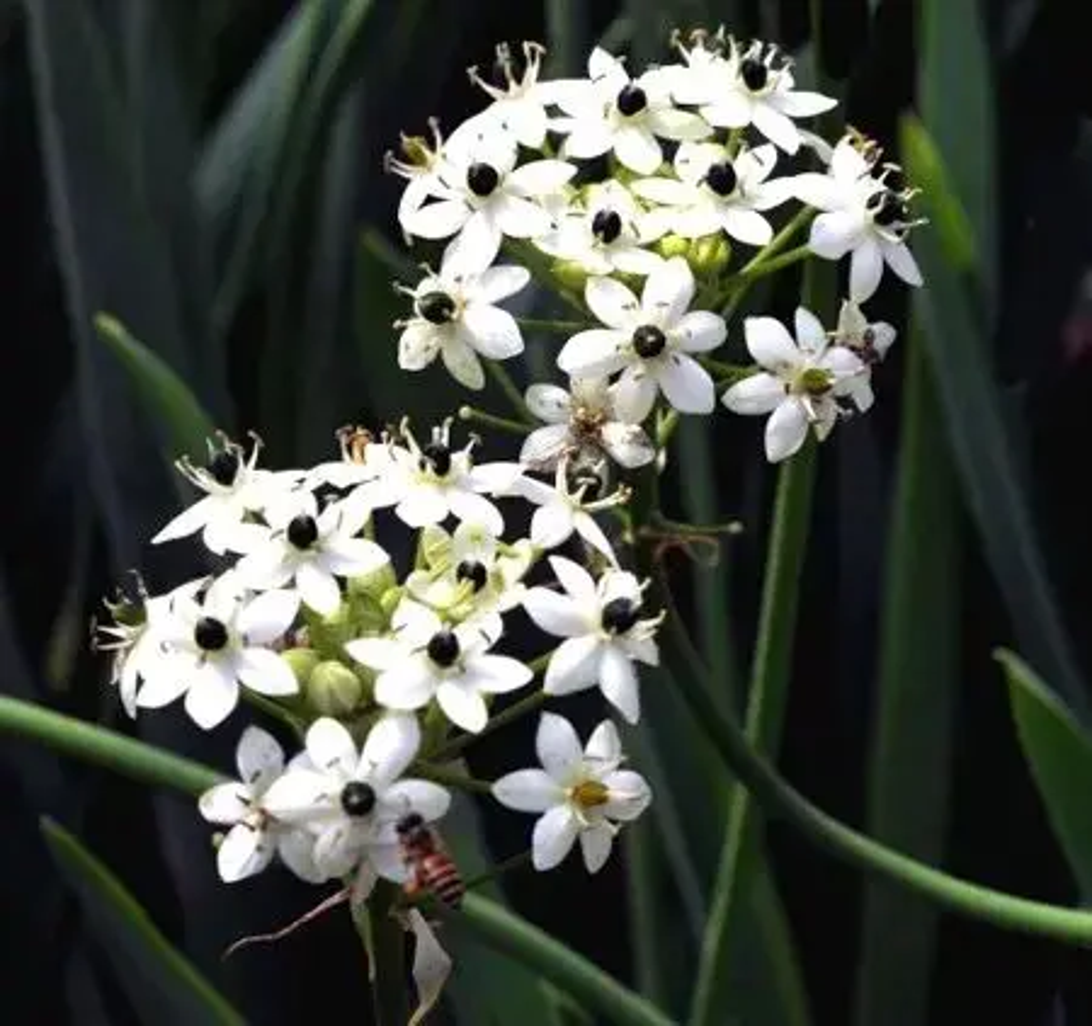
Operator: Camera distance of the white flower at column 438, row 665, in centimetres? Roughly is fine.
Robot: 36
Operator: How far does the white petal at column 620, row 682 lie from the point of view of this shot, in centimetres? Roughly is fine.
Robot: 38
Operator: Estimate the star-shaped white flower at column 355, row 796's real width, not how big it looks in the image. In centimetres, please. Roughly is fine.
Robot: 2
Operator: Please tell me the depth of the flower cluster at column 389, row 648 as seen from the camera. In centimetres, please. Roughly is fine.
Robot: 37
